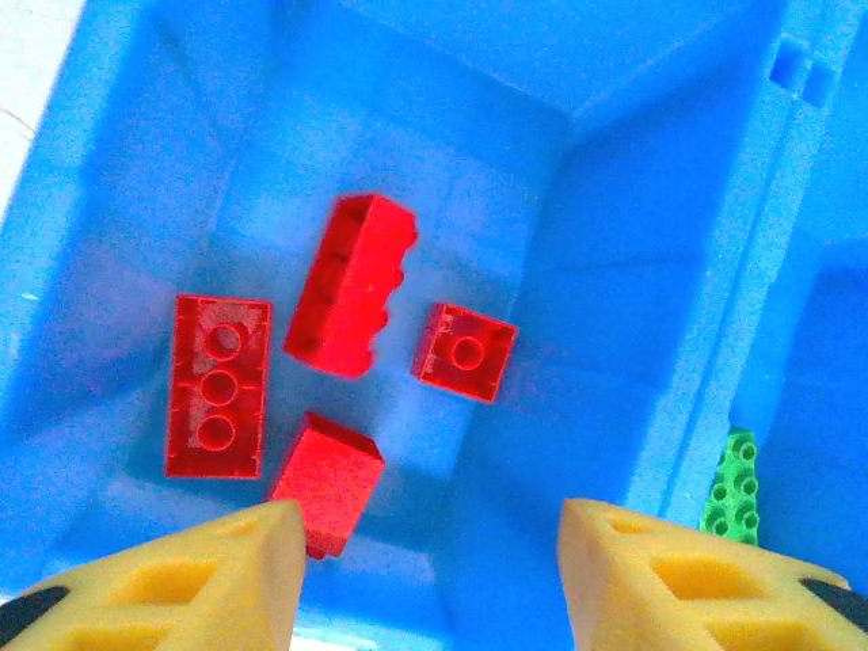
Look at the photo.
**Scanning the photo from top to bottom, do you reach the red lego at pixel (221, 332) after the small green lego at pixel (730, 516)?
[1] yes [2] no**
[2] no

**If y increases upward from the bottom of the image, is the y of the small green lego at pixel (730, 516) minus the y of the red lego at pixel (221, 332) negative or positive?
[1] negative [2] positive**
[1] negative

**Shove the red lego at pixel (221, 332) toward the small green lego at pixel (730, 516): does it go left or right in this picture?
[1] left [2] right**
[2] right

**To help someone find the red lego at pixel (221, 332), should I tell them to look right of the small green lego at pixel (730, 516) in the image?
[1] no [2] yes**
[1] no

